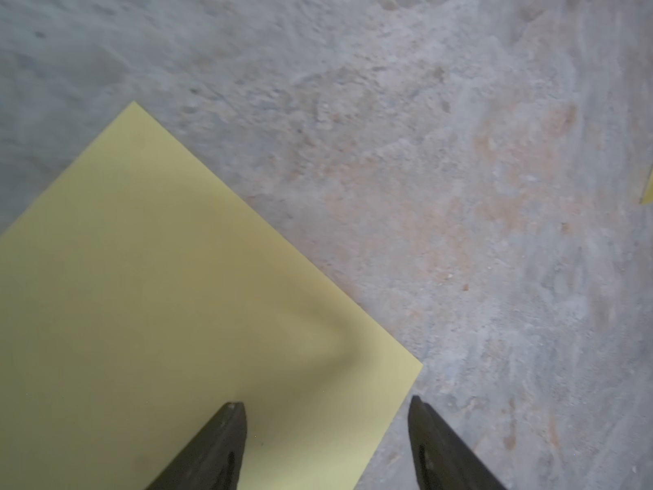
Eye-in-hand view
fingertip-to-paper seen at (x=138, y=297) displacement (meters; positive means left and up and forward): [+0.055, +0.042, +0.003]
